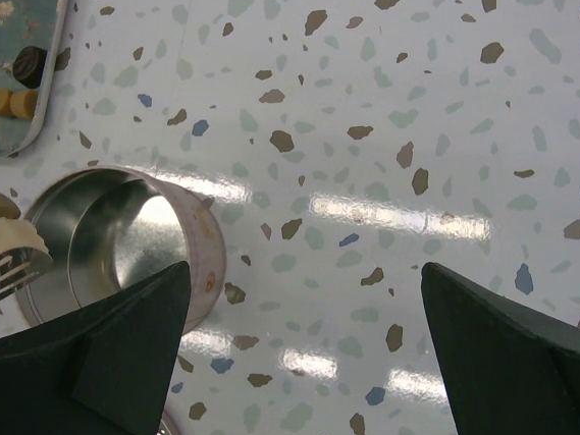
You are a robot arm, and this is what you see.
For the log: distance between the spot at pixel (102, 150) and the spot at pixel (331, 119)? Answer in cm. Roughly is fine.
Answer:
roughly 20cm
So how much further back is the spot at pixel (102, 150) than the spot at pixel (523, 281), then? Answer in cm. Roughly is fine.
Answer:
roughly 7cm
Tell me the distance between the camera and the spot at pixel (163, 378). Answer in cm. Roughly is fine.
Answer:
roughly 12cm
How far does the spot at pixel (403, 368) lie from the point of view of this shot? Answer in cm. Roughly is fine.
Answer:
roughly 29cm
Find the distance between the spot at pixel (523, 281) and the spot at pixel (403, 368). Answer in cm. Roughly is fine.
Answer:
roughly 11cm
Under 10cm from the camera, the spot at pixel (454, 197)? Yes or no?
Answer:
no
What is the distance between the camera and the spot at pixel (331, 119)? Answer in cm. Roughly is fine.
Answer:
roughly 32cm
